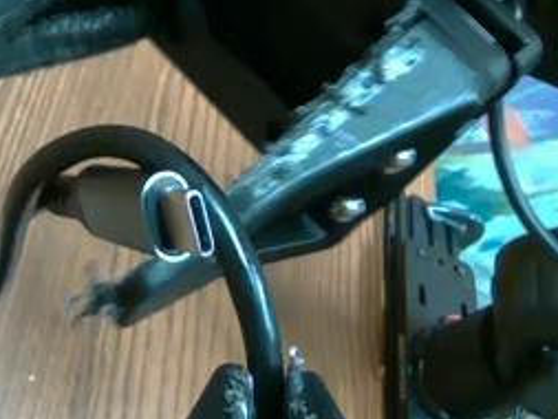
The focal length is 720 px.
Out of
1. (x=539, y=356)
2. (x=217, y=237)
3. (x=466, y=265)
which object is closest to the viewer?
(x=217, y=237)

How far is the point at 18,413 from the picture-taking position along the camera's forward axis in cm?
35.1

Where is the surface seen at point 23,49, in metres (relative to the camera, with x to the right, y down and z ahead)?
(-0.053, -0.033, 0.147)

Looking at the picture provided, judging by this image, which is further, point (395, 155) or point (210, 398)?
point (395, 155)

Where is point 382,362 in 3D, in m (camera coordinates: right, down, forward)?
(0.070, 0.103, 0.496)

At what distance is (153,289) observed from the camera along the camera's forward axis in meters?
0.12

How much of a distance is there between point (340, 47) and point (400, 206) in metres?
0.40

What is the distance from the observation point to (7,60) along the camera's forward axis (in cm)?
14.5

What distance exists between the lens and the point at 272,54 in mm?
176

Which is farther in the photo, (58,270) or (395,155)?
(58,270)

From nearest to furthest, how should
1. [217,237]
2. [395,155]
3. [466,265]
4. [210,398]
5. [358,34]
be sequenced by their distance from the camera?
1. [210,398]
2. [217,237]
3. [395,155]
4. [358,34]
5. [466,265]

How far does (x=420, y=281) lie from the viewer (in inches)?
20.43

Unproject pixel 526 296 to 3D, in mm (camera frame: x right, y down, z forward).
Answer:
(132, 46, 387)

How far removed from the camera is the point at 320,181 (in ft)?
0.42

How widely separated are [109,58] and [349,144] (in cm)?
38.5

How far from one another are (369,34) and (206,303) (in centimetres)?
30.5

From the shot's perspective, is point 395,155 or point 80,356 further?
point 80,356

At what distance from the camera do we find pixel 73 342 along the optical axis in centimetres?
38.2

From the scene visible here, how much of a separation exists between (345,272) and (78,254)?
194mm

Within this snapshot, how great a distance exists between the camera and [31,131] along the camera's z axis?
0.42m

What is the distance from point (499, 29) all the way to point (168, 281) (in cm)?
9.0

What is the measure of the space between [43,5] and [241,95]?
2.36 inches

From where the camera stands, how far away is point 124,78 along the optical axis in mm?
481
